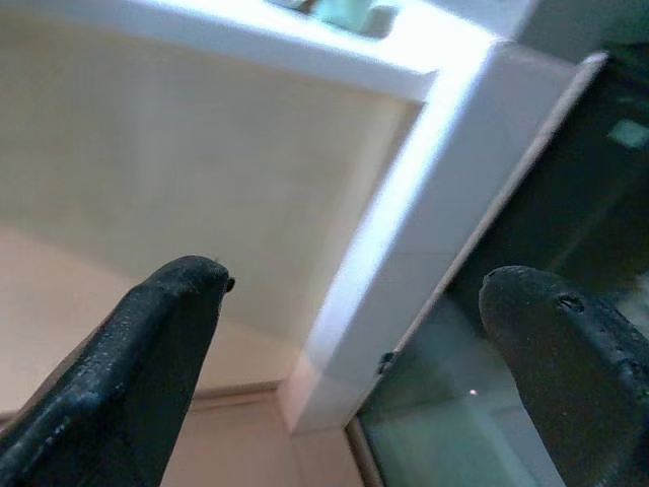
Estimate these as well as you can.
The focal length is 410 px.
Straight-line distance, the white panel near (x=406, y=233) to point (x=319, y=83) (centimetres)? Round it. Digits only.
20
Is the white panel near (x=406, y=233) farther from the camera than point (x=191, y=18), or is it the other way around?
white panel near (x=406, y=233)
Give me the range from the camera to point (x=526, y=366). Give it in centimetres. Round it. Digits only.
9
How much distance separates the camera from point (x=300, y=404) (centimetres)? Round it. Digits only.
78
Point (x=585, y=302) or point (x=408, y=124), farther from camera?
point (x=408, y=124)
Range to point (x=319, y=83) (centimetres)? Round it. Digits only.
42
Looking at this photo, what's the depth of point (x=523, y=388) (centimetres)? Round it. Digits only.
9
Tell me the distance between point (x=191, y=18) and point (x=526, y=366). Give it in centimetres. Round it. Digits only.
36
